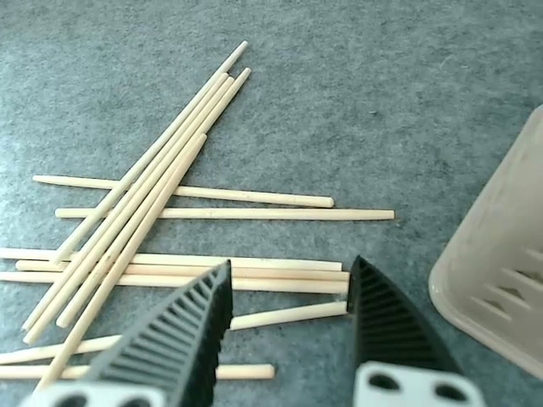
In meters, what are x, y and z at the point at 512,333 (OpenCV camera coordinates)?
(0.091, 0.048, 0.144)

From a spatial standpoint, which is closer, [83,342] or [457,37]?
[83,342]

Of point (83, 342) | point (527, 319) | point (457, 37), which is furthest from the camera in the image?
point (457, 37)

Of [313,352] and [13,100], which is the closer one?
[313,352]

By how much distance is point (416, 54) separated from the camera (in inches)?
9.68

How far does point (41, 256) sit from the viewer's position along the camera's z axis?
20.9 centimetres

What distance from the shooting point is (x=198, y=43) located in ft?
0.94

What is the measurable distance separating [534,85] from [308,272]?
0.563 feet

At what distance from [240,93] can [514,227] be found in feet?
0.61

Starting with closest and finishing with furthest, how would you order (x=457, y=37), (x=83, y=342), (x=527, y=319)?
(x=527, y=319), (x=83, y=342), (x=457, y=37)

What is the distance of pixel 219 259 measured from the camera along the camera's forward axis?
191mm

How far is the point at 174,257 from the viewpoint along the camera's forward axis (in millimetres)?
195

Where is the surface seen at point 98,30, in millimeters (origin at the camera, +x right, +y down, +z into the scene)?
(-142, -144, 320)

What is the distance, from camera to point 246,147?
0.751 feet

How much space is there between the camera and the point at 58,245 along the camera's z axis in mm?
214

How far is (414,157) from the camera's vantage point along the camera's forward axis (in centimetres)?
20.7

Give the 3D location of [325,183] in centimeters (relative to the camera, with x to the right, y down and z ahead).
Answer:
(3.0, -1.1, 20.7)

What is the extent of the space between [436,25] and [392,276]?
7.13 inches

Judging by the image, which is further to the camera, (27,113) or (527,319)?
(27,113)

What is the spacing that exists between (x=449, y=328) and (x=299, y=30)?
21.8 centimetres

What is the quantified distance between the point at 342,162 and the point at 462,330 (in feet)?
0.33

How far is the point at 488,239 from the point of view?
0.13 meters

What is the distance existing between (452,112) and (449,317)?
0.12m
